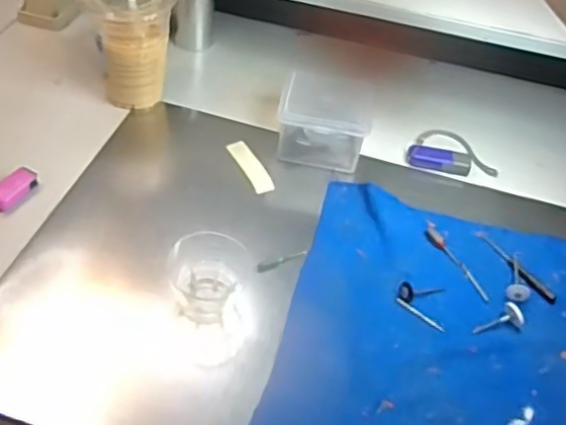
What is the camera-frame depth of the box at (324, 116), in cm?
66.5
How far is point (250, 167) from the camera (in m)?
0.641
